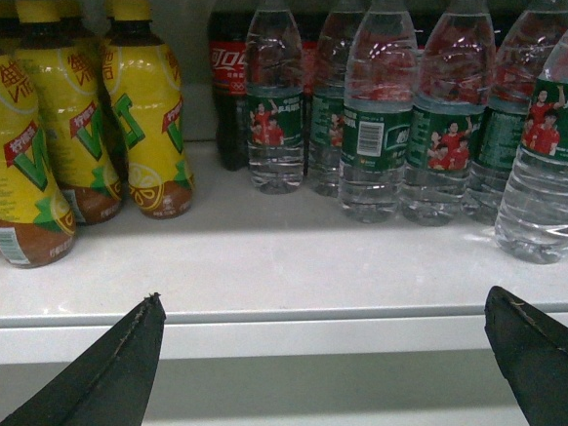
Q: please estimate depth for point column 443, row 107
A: 340 mm.
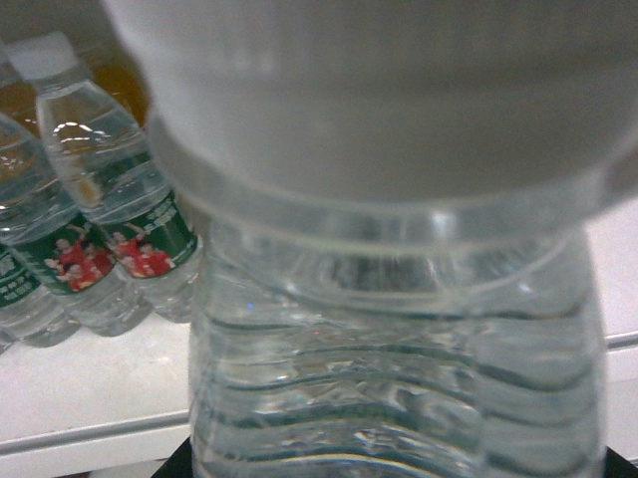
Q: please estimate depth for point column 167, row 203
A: 278 mm.
